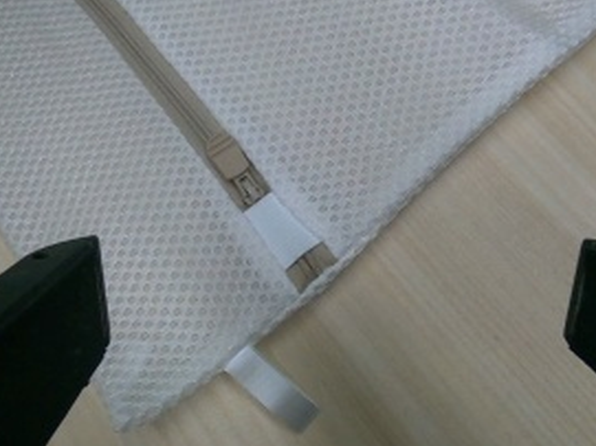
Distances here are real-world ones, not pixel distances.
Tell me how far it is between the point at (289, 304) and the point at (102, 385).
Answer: About 67 millimeters, straight-line.
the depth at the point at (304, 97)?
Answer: It's 172 millimeters away.
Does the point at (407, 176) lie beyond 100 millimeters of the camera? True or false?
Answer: True.
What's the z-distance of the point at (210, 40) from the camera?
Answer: The depth is 180 millimeters.
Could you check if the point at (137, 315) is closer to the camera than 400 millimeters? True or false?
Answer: True.
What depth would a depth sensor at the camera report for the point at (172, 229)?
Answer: About 166 millimeters.
